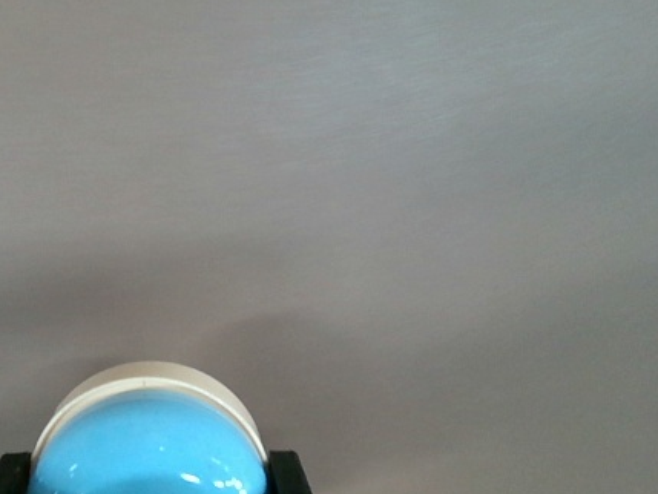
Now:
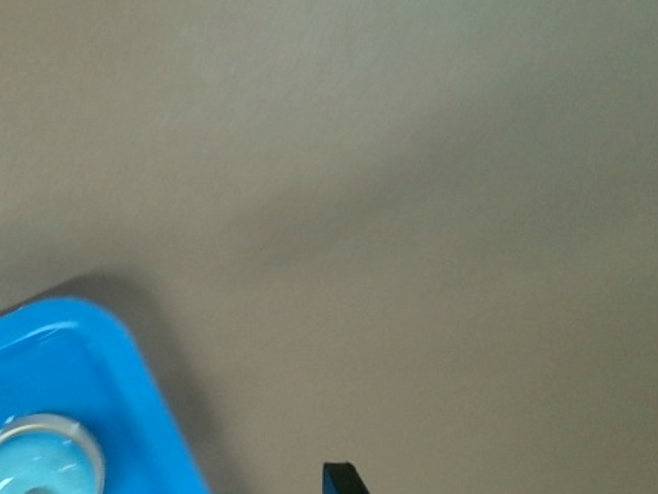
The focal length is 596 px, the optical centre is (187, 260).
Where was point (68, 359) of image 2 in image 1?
out of view
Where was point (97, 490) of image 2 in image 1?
out of view
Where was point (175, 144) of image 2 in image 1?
out of view
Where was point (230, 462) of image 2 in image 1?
out of view
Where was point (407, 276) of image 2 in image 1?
[121, 306]
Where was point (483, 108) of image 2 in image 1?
[284, 84]
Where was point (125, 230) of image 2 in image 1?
out of view
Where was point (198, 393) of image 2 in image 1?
out of view
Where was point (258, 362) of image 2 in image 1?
out of view
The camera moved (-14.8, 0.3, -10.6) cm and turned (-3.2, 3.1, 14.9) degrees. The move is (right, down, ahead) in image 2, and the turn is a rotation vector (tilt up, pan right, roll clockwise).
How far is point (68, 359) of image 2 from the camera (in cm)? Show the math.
Match in image 1: out of view, so can't triangulate
Depth by eye: about 30.6 cm
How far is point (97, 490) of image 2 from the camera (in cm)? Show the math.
Match in image 1: out of view, so can't triangulate
Depth by eye: about 30.2 cm
